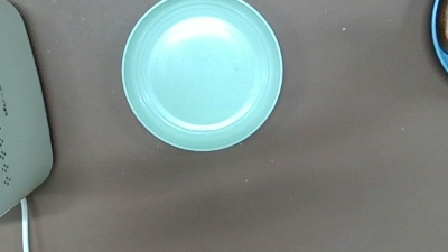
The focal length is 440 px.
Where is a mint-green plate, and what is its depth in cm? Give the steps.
Position in the image: (202, 66)
Edge pixels: (122, 70), (282, 70)
Span in the image = 282 - 122 = 160 px
Actual span ≈ 20.0 cm
Distance from the camera = focal length · actual span / span in the image = 440 · 20.0 / 160 = 55.0 cm
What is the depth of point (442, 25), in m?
0.536
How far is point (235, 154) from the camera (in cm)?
58.1
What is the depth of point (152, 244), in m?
0.601
